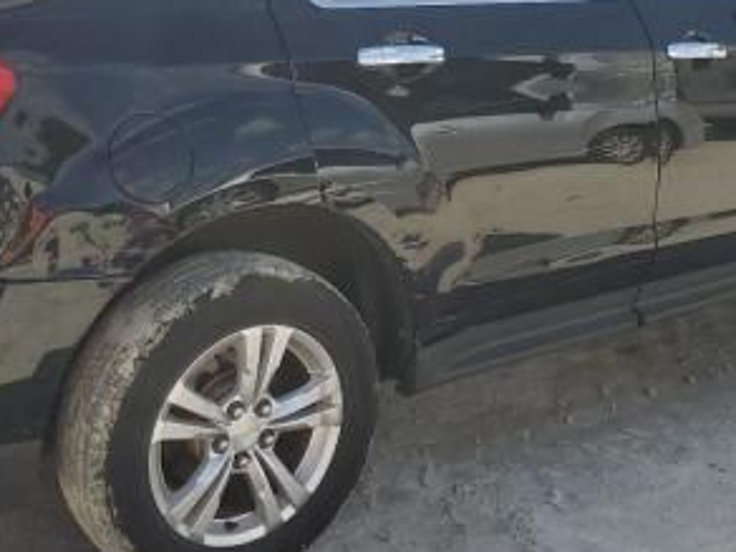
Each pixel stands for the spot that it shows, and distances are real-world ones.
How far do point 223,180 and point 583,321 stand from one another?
1291 mm

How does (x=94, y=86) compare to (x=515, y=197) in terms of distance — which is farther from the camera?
(x=515, y=197)

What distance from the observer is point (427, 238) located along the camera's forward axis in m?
3.09

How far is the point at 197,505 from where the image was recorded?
112 inches

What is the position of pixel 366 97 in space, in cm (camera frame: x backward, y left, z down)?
(-290, 0, -41)

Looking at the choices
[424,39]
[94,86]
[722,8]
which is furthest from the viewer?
[722,8]

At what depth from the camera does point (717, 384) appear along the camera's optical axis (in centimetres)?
420

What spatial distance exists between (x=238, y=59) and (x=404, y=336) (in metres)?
0.86

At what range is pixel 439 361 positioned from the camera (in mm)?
3268

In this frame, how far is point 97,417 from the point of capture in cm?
264

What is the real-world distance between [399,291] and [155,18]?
2.97 feet

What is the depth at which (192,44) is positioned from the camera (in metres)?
2.67

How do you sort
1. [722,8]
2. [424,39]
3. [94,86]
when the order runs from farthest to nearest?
[722,8] > [424,39] > [94,86]

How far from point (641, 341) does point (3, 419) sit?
2.57m

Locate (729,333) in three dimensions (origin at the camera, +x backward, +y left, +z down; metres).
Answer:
(-4.61, -1.31, 0.21)

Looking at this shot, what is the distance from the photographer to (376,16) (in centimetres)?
295

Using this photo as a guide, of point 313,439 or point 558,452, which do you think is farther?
point 558,452

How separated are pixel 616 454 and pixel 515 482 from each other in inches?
14.1

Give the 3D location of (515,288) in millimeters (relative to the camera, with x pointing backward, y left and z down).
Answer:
(-3355, -388, 31)

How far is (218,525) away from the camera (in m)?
2.92

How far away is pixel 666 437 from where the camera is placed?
3820 millimetres

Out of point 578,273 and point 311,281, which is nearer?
point 311,281

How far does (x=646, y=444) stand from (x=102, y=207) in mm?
1931
